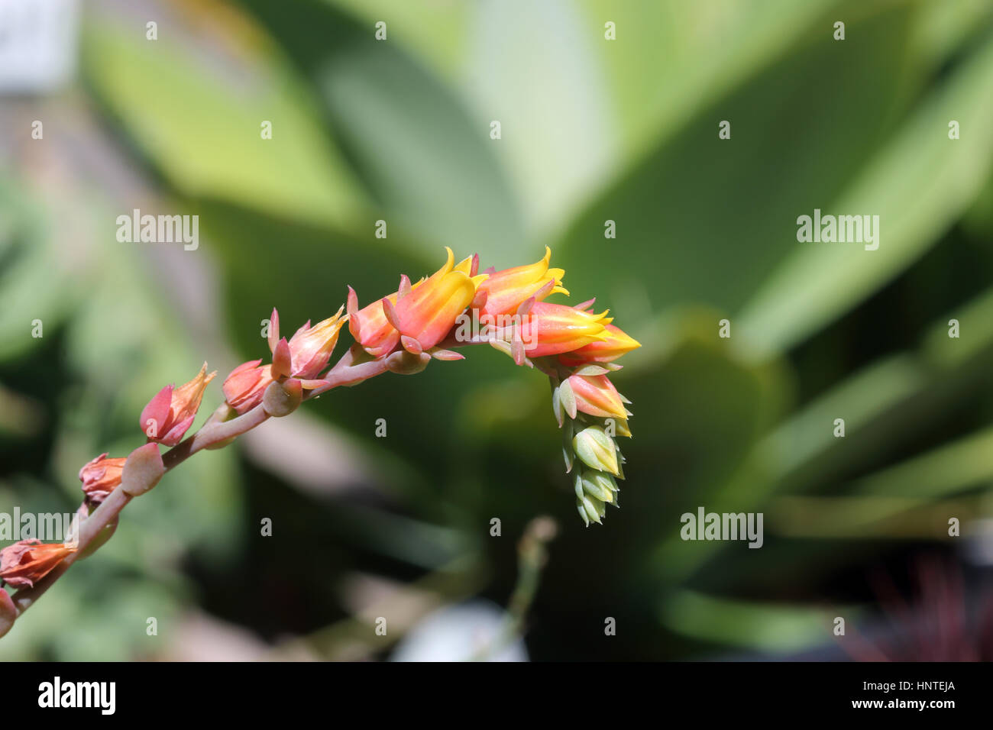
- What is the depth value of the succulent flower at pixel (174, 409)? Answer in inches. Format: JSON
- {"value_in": 6.1}
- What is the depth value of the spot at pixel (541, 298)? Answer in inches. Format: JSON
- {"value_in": 5.9}
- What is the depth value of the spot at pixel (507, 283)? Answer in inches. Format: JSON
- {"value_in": 6.0}
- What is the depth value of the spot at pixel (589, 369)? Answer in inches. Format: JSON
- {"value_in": 6.0}
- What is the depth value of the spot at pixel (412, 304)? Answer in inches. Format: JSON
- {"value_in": 5.9}
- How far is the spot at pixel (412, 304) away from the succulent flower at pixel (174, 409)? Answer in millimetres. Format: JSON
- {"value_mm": 35}
